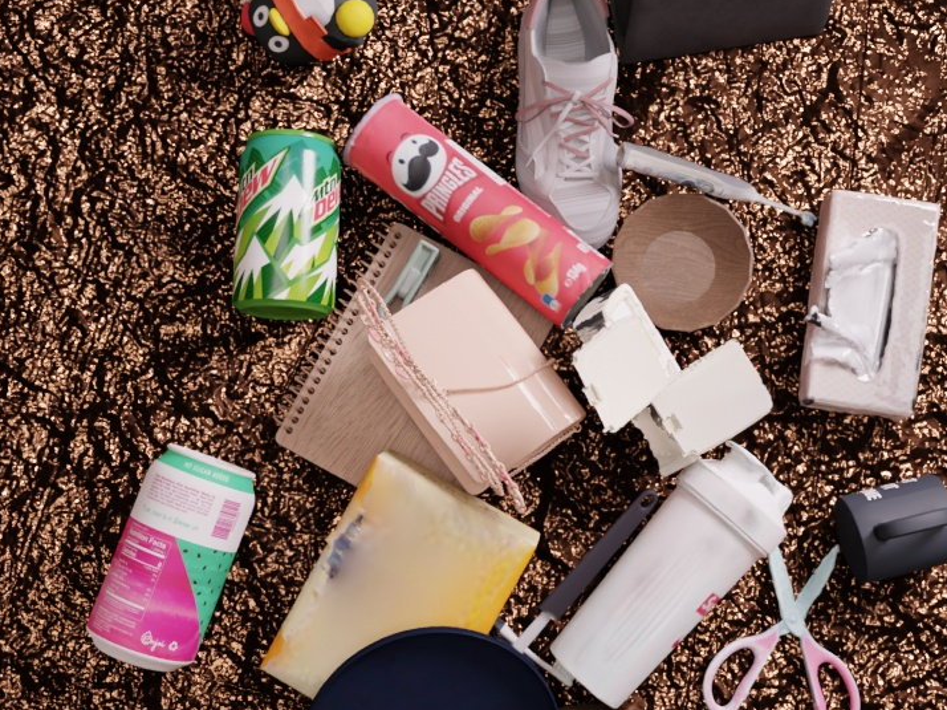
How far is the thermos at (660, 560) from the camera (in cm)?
96.7
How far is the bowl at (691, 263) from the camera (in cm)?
101.9
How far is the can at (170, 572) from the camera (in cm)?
97.1
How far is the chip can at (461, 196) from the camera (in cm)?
99.9
